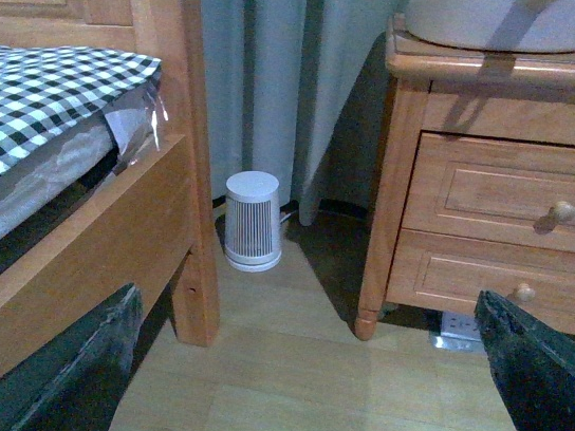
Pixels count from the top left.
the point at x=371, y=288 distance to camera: 673 millimetres
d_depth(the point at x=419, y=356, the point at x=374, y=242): 105 millimetres
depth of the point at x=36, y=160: 300 millimetres
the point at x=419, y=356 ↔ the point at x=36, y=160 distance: 651 millimetres
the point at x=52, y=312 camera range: 275 millimetres
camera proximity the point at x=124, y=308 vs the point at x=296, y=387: The point at x=124, y=308
